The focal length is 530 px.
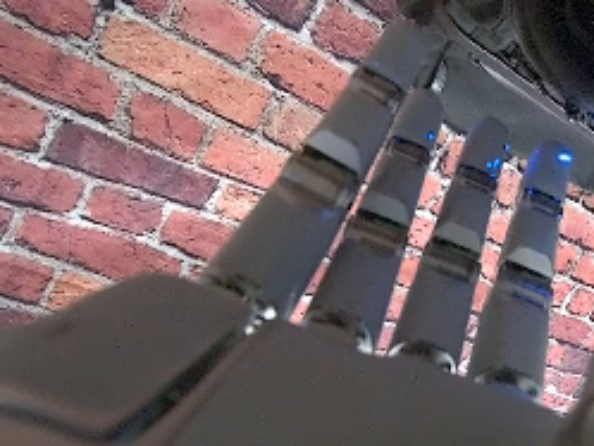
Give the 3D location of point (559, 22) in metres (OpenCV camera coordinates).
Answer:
(0.077, -0.056, 0.145)

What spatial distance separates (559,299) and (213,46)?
790 mm

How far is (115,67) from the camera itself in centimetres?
72.8

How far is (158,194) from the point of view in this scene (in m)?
0.812

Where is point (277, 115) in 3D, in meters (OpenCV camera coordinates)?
(-0.016, -0.134, 0.765)

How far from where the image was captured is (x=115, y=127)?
2.494 ft

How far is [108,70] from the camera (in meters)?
0.728

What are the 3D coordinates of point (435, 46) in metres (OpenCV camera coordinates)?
(0.102, -0.121, 0.384)

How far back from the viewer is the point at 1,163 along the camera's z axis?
2.540ft

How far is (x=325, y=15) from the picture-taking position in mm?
710

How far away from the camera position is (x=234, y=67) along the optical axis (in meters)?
0.734

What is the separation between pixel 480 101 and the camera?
41.2cm

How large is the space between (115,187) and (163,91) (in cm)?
13.9

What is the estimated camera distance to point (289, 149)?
78.4 cm

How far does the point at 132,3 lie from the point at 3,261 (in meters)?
0.361
